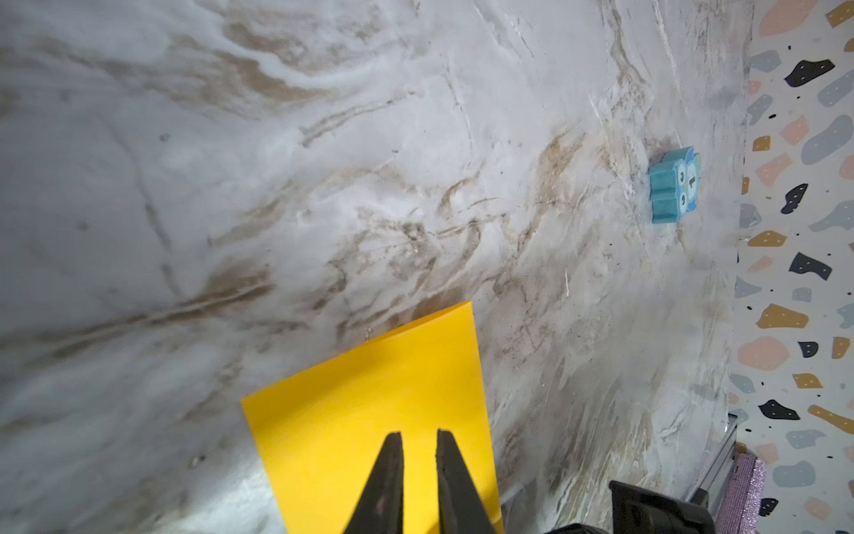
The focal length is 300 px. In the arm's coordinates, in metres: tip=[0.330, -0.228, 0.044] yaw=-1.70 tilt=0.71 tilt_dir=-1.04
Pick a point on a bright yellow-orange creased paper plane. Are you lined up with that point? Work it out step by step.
Bright yellow-orange creased paper plane: at (407, 382)
Spot straight below the gripper: (371, 412)
Gap right in the picture ~ 0.016 m
Gap up in the picture ~ 0.008 m
Picture right, in the arm's axes = (cos(yaw), sin(yaw)) = (cos(-1.70), sin(-1.70)) = (-0.129, -0.992)
Picture up, in the arm's axes = (-sin(yaw), cos(yaw)) = (0.992, -0.129)
Move = gap right * picture right + gap up * picture up = 0.016 * (-0.129, -0.992) + 0.008 * (0.992, -0.129) = (0.006, -0.017) m
New position = tip + move = (0.330, -0.228) + (0.006, -0.017) = (0.336, -0.245) m
Length of the move = sqrt(0.006**2 + (-0.017)**2) = 0.018 m
Lined up (within 0.02 m)? 0.018 < 0.02, so yes
